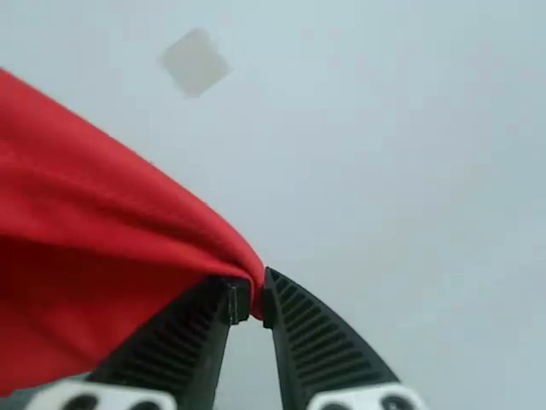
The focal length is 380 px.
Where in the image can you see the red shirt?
[94,256]

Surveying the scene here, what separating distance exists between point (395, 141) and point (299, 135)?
0.348 ft

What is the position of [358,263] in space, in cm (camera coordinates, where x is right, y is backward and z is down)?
(8.7, -43.2, 6.5)

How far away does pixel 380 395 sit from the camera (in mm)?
73

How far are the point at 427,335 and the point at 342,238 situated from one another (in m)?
0.156

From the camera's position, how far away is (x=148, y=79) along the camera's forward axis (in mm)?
395

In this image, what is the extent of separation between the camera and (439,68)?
1.360 ft

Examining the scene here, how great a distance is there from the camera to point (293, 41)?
1.317ft

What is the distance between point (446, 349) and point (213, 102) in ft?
1.277

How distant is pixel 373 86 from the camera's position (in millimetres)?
412

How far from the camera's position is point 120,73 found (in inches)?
15.45

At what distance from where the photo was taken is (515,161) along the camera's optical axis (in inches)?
17.00

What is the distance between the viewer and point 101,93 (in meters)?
0.394

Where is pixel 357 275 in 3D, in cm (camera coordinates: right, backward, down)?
(8.5, -43.4, 7.9)

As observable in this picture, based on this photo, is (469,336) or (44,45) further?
(469,336)

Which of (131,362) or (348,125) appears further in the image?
(348,125)

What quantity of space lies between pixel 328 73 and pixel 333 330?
1.170 ft
